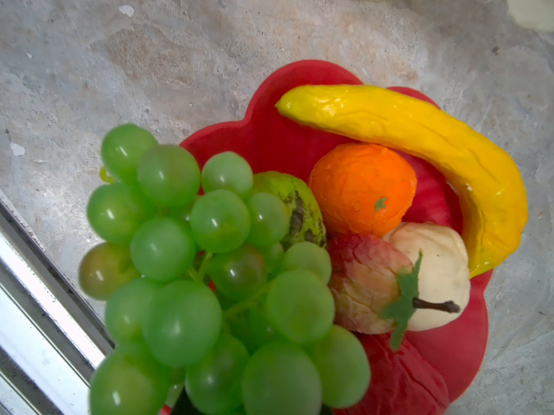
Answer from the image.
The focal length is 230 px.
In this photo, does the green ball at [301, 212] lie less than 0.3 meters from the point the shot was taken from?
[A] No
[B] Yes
[B] Yes
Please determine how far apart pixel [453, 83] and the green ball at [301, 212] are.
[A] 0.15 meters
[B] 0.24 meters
[B] 0.24 meters
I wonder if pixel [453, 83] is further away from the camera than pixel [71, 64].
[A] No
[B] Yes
[B] Yes
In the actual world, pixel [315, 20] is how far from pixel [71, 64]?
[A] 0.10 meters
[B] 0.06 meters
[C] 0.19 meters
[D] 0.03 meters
[C] 0.19 meters
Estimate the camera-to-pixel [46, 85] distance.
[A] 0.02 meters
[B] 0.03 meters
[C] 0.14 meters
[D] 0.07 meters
[C] 0.14 meters
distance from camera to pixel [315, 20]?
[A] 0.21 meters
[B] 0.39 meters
[A] 0.21 meters
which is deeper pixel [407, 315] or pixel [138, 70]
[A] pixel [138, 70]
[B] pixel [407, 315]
[A] pixel [138, 70]
